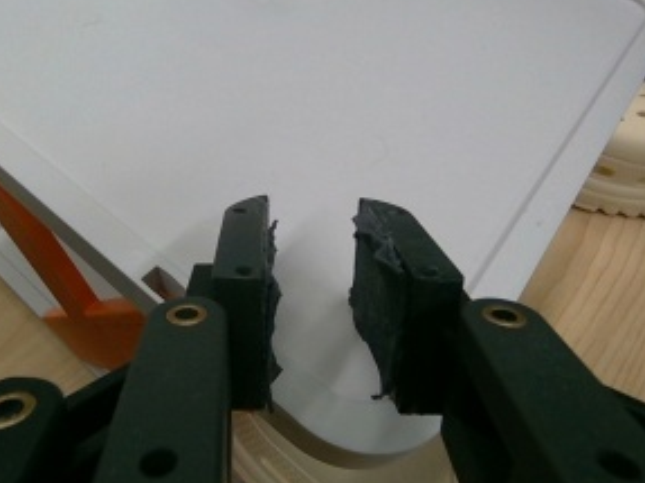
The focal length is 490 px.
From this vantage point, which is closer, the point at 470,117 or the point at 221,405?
the point at 221,405

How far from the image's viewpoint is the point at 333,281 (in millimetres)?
105

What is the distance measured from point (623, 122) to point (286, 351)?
14.18 inches

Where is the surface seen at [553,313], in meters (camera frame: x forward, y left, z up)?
(0.334, -0.148, -0.046)

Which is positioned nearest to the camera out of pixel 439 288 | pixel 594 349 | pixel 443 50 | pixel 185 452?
pixel 185 452

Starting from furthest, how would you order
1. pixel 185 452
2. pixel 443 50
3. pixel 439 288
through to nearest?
pixel 443 50 > pixel 439 288 > pixel 185 452

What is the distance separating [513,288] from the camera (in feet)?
0.349

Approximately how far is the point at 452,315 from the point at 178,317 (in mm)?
41

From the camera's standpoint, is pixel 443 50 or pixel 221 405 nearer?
pixel 221 405

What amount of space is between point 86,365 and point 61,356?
19mm

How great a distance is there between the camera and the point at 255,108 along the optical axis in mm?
147

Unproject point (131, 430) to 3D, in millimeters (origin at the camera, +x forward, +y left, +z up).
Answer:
(50, 20, -20)

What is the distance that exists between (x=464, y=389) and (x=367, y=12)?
0.164 metres

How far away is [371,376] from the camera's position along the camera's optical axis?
0.305ft

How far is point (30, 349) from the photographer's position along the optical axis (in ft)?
0.842

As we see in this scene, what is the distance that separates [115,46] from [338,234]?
104mm

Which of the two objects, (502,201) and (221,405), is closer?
(221,405)

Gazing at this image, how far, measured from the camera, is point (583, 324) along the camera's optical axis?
0.333 meters

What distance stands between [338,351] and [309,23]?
0.136 m

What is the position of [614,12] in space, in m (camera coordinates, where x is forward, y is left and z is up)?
(0.217, -0.121, 0.096)

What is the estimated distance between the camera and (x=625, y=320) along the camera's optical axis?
0.341m

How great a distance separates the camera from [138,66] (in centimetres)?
15.1

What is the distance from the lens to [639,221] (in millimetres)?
400
